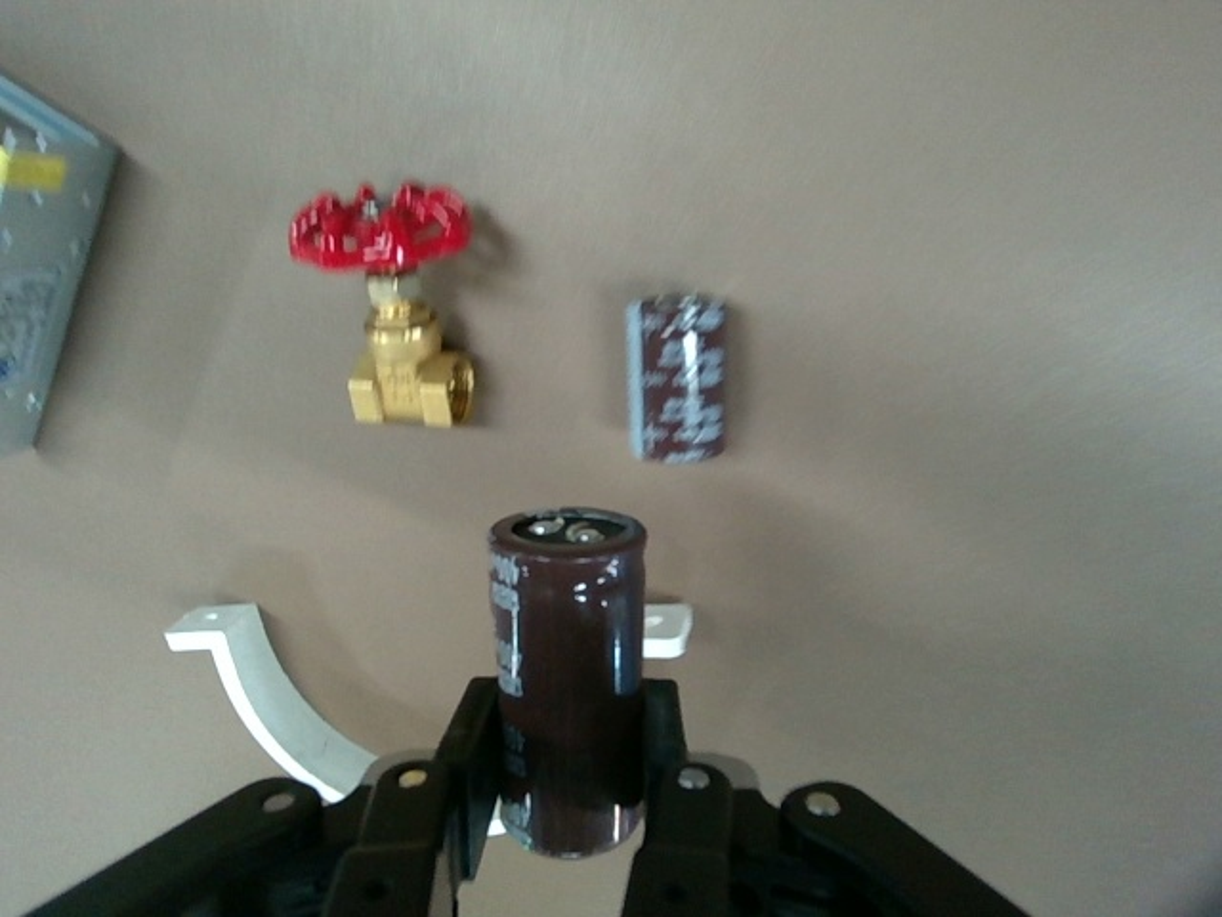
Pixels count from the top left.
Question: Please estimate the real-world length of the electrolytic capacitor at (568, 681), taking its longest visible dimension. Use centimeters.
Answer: Approximately 6.6 centimeters.

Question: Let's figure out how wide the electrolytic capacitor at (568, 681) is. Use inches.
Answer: That'd be about 1.1 inches.

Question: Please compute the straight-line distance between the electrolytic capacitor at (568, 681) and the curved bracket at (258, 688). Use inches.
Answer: Somewhere around 8.4 inches.

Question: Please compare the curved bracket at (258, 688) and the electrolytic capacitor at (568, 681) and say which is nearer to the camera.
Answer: The electrolytic capacitor is closer to the camera.

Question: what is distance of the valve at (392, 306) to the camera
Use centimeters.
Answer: 22.5 centimeters from the camera.

